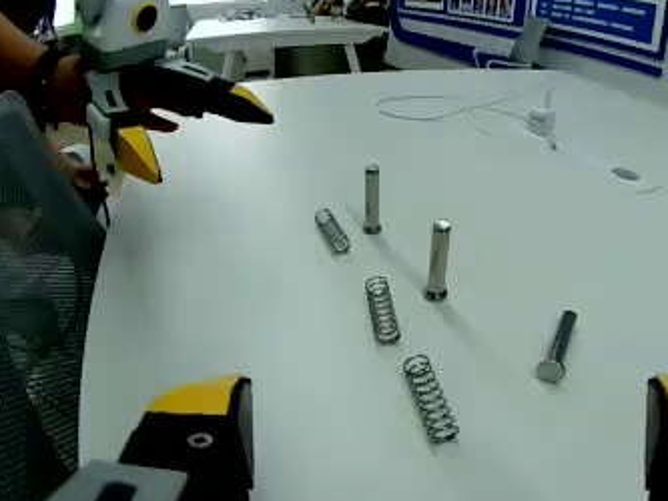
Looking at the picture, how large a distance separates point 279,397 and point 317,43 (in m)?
2.33

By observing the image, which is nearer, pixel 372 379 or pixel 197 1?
pixel 372 379

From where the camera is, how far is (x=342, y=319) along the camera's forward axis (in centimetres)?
27.4

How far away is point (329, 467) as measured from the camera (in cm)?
18.7

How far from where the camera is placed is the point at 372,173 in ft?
1.09

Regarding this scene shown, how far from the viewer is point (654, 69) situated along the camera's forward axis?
1.68 meters

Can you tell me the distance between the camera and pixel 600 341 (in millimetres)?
231

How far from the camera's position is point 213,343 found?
0.847 feet

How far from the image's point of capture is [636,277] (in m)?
0.28

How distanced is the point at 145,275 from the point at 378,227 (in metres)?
0.20

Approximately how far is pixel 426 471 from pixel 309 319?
126 millimetres

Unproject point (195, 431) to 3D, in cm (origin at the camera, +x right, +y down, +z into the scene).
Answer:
(-3.6, 4.4, 9.2)

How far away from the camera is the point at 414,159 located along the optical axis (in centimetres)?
49.6

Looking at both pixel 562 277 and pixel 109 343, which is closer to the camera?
pixel 109 343

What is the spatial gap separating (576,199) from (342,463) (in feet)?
1.20

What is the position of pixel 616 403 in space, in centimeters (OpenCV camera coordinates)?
(15.0, 9.5, 18.9)

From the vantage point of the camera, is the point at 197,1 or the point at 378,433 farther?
the point at 197,1

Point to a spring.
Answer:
(430, 397)
